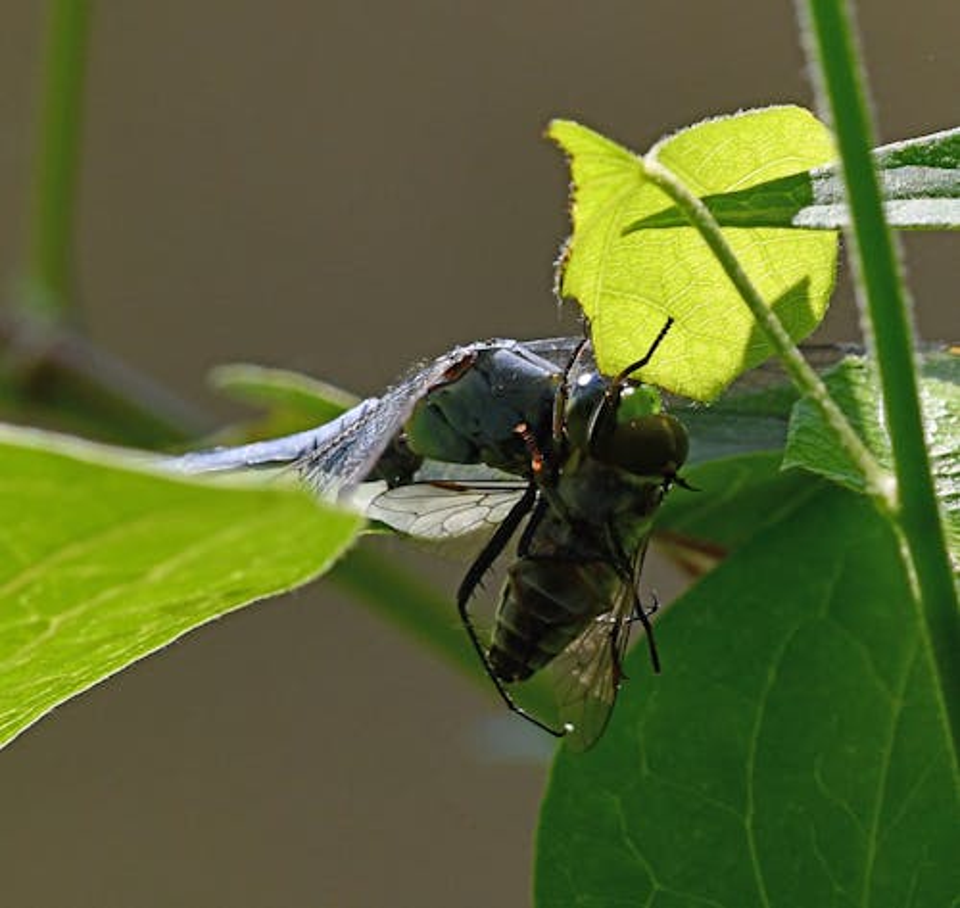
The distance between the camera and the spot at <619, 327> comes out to 4.6 inches.
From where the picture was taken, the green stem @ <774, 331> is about 4.1 inches away.
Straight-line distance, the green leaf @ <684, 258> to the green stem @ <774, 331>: 0.4 inches.
